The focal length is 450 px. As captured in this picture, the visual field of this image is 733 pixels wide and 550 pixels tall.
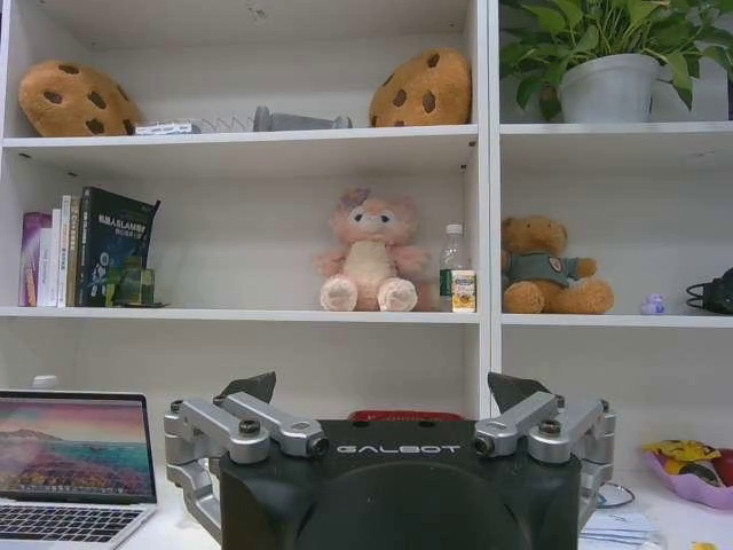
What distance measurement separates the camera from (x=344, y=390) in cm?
105.3

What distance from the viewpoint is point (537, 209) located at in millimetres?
1032

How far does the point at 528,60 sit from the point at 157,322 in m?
1.03

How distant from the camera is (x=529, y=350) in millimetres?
1017

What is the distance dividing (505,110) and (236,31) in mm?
665

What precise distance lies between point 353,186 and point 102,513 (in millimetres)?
808

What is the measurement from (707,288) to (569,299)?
0.30 m

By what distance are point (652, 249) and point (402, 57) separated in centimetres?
72.9

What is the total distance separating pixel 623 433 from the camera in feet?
3.23

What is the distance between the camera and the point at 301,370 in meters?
1.07

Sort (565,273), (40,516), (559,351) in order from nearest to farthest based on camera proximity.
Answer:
1. (40,516)
2. (565,273)
3. (559,351)

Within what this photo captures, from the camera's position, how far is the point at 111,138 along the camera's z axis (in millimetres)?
891

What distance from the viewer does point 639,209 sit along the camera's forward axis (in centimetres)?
101.1

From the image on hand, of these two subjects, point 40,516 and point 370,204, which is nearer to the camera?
point 40,516

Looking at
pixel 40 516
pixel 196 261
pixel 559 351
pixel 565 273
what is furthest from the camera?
pixel 196 261

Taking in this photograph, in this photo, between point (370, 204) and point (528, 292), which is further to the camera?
point (370, 204)

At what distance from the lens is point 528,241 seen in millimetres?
938

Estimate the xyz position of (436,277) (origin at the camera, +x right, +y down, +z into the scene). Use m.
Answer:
(0.170, -0.001, 1.013)

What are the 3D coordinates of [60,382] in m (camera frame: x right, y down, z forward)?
(-0.722, 0.249, 1.066)

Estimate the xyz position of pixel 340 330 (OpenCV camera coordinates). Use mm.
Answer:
(-48, 122, 1054)

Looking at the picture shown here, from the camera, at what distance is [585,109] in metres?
0.85

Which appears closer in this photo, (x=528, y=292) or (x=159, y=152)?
(x=528, y=292)

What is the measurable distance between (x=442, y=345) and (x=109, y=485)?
0.71m
